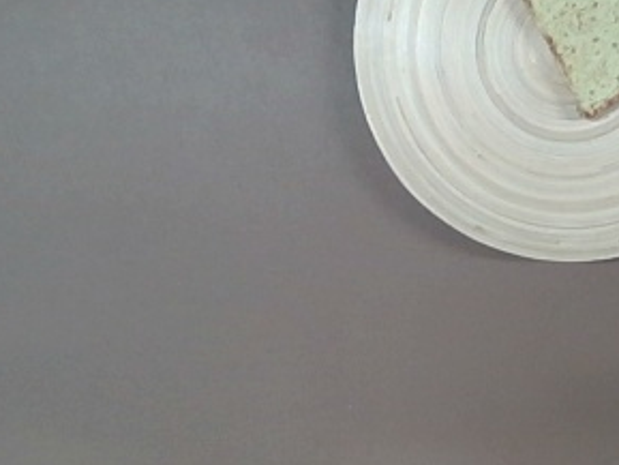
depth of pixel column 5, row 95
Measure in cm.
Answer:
It's roughly 68.9 cm from the lens.
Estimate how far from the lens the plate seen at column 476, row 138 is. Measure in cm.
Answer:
It's roughly 60.4 cm from the lens.
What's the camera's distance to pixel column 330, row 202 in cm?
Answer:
Roughly 64.1 cm from the viewpoint.
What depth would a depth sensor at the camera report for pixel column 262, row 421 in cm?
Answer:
I'd estimate 67.0 cm.
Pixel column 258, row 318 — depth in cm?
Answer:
Pixel column 258, row 318 sits about 66.2 cm away.
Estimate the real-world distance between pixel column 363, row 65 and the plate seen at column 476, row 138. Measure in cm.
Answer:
My estimate is 9.7 cm.
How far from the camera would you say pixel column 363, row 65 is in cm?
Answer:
61.0 cm or so.
